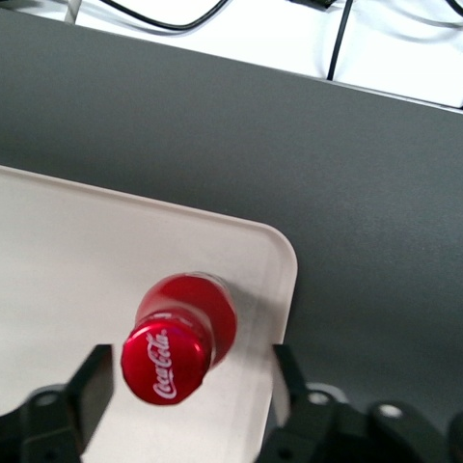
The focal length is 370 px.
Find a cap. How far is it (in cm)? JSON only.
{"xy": [166, 354], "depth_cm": 12.1}
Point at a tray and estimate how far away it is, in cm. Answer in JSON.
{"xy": [27, 269], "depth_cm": 29.9}
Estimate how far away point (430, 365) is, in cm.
29.1
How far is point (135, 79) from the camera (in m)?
0.318
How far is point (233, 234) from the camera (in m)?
0.302
